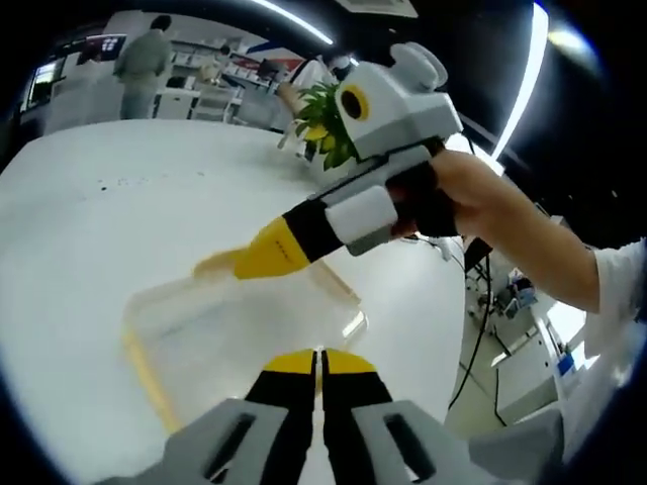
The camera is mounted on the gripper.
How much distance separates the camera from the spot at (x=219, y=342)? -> ~0.17 m
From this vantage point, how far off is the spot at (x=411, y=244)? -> ~0.62 m
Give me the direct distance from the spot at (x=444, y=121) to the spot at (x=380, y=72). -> ~0.05 m
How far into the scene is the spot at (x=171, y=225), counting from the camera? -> ~0.24 m
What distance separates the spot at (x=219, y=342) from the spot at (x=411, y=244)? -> ~0.60 m
